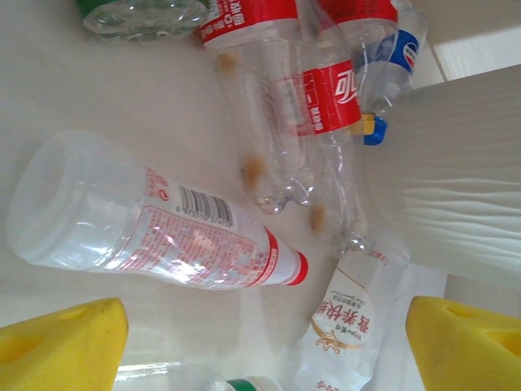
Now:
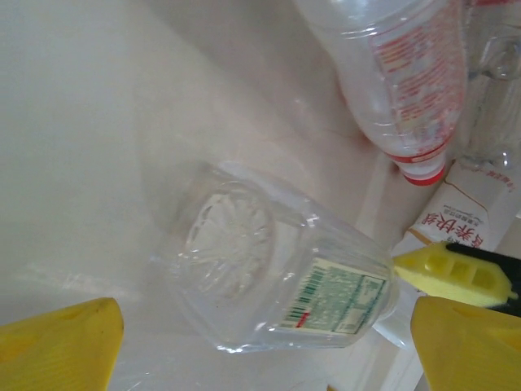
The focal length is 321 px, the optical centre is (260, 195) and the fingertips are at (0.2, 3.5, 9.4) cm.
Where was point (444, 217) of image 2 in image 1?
[332, 303]
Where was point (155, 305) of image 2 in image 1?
out of view
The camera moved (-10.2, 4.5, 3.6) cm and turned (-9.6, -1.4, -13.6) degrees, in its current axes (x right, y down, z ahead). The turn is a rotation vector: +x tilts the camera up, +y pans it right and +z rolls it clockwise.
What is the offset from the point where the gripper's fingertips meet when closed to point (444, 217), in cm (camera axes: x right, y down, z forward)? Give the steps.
In image 1: (332, 303)
Lens distortion: small
Without the rotation = (332, 303) rotated by (9.6, 1.4, 13.6) degrees = (317, 261)
Disparity in x = 317 - 444 = -127 px
Pixels from centre = 317 - 260 = 57 px
Depth = (focal length * move right - pixels from centre * move ahead) / disparity = (321 * (-10.2) - 57 * 3.6) / (-127) = (-3274.2 - 205.2) / (-127) = -3479.4 / (-127) = 27.4 cm
Right of the camera = (x - centre x) * depth / focal length = (444 - 260) * 27.4 / 321 = 15.7 cm
Down from the camera = (y - centre y) * depth / focal length = (217 - 195) * 27.4 / 321 = 1.9 cm
From the fingertips = (right, down, depth) - fingertips = (15.7, 1.9, 27.4) - (0.2, 3.5, 9.4) = (15.5, -1.6, 18.0) cm
Between the fingers? no
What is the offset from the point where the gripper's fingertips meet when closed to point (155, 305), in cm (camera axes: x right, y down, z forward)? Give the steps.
In image 1: out of view, so can't triangulate
Depth by eye ~ 13.9 cm
Right of the camera = (x - centre x) * depth / focal length = (155 - 260) * 13.9 / 321 = -4.5 cm
Down from the camera = (y - centre y) * depth / focal length = (305 - 195) * 13.9 / 321 = 4.8 cm
From the fingertips = (right, down, depth) - fingertips = (-4.5, 4.8, 13.9) - (0.2, 3.5, 9.4) = (-4.7, 1.3, 4.5) cm
Between the fingers? no
